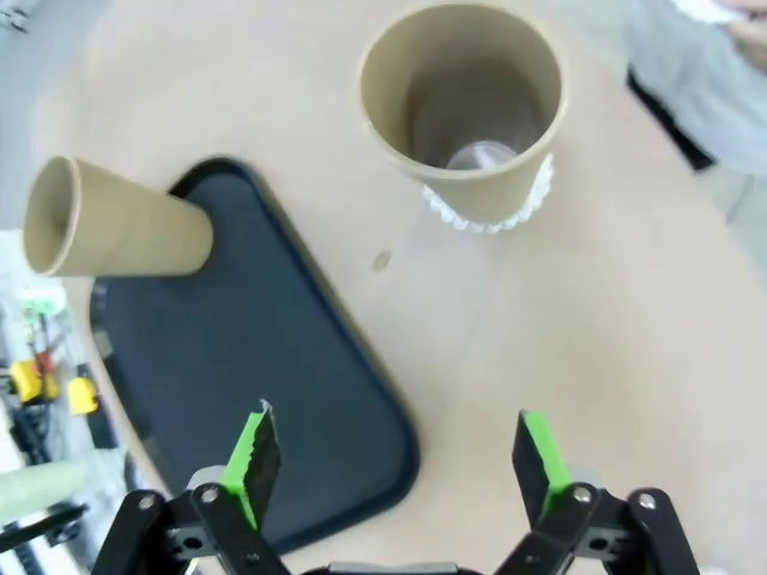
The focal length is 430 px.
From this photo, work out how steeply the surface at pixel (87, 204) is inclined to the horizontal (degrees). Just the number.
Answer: 86
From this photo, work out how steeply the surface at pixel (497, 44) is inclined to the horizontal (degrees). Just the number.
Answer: 87
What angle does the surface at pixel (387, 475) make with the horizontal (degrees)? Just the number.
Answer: 1
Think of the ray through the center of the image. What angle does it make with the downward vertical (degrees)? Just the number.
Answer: 16
